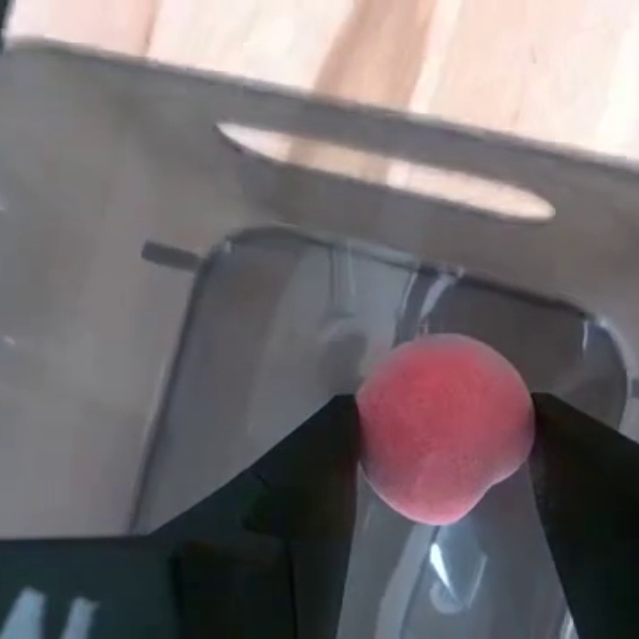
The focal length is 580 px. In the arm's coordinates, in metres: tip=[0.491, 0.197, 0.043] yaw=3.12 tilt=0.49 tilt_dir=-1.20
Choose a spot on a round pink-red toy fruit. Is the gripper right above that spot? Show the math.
Round pink-red toy fruit: at (444, 425)
Where the gripper would land: (451, 417)
Offset right in the picture ≈ 0.000 m
Offset up in the picture ≈ -0.001 m
Picture right, in the arm's axes = (cos(yaw), sin(yaw)) = (cos(3.12), sin(3.12)) = (-1.000, 0.022)
Picture up, in the arm's axes = (-sin(yaw), cos(yaw)) = (-0.022, -1.000)
Move = offset right × picture right + offset up × picture up = 0.000 × (-1.000, 0.022) + (-0.001) × (-0.022, -1.000) = (0.000, 0.001) m
Target = tip + move = (0.491, 0.197) + (0.000, 0.001) = (0.491, 0.198) m
Length of the move = √(0.000² + 0.001²) = 0.001 m
Lined up (within 0.02 m)? 0.001 < 0.02, so yes
